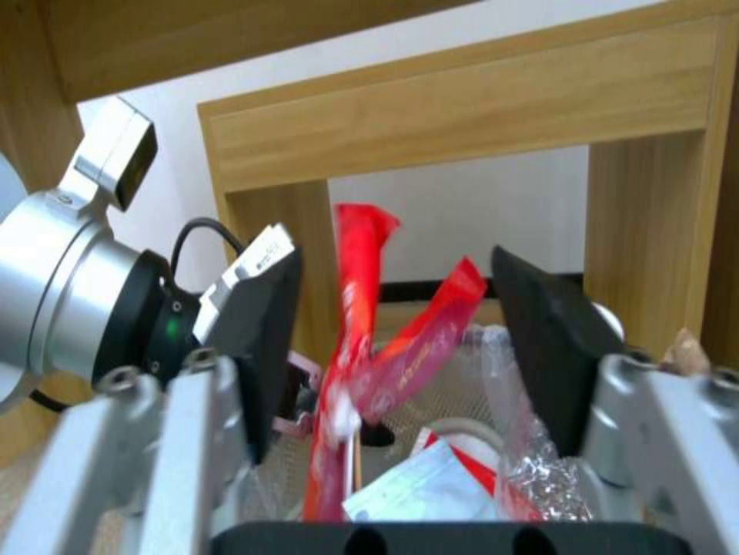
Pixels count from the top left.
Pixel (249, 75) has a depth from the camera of 42.8 inches.
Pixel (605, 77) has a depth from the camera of 14.8 inches.
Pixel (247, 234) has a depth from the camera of 21.7 inches.
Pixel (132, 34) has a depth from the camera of 34.2 inches.
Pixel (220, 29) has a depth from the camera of 32.3 inches.
